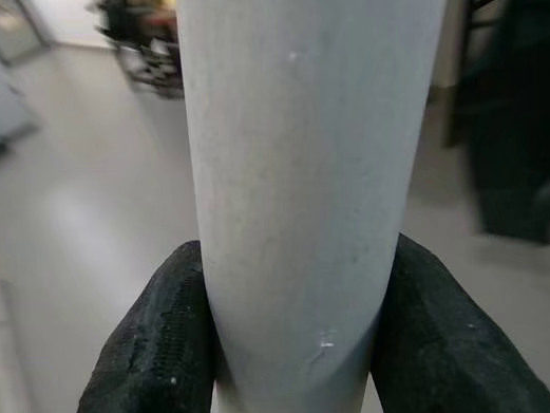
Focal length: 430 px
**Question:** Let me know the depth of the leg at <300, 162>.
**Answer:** 0.055 metres from the camera.

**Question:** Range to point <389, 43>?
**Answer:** Depth: 0.061 metres.

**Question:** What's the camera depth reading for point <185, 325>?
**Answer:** Depth: 0.068 metres.

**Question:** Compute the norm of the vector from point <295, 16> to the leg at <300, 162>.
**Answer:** Roughly 0.020 metres.

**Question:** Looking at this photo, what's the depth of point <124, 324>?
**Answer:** Roughly 0.071 metres.

